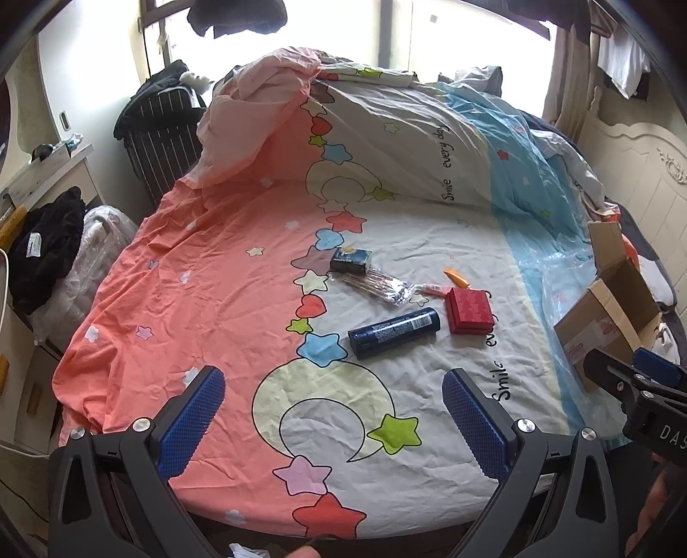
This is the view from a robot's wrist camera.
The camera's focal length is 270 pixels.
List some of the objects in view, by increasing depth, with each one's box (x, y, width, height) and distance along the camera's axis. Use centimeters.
1. dark blue bottle: [348, 308, 93, 51], 34.9 cm
2. red box: [444, 288, 50, 47], 37.2 cm
3. clear plastic bag: [335, 269, 84, 37], 41.5 cm
4. small dark blue box: [330, 248, 41, 27], 44.1 cm
5. orange tube: [444, 268, 26, 20], 45.3 cm

